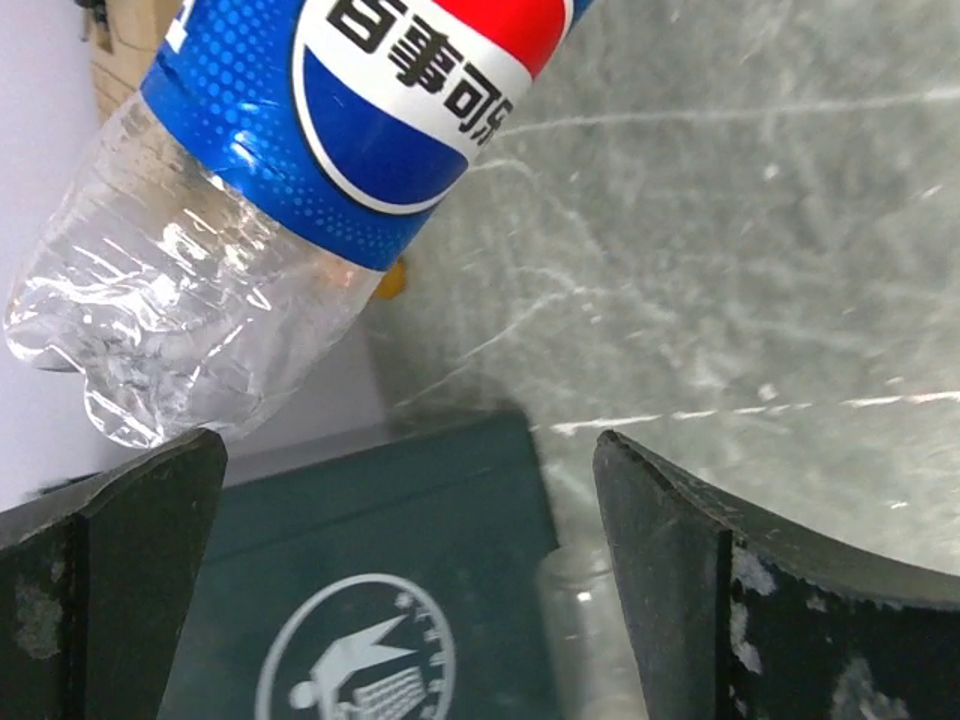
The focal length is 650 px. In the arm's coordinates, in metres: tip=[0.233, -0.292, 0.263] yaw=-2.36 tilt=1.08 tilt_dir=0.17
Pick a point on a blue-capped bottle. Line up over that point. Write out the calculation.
Blue-capped bottle: pixel (312, 119)
Going straight down, the gripper lands at: (905, 301)
Gap right in the picture ≈ 0.003 m
Gap up in the picture ≈ 0.069 m
Picture right, in the arm's axes = (cos(yaw), sin(yaw)) = (cos(-2.36), sin(-2.36)) = (-0.710, -0.704)
Picture up, in the arm's axes = (-sin(yaw), cos(yaw)) = (0.704, -0.710)
Move = gap right × picture right + gap up × picture up = 0.003 × (-0.710, -0.704) + 0.069 × (0.704, -0.710) = (0.046, -0.051) m
Goal = tip + move = (0.233, -0.292) + (0.046, -0.051) = (0.279, -0.343) m
Distance to move = √(0.046² + (-0.051)²) = 0.069 m
Lined up already (within 0.02 m)? 0.069 ≥ 0.02, so no
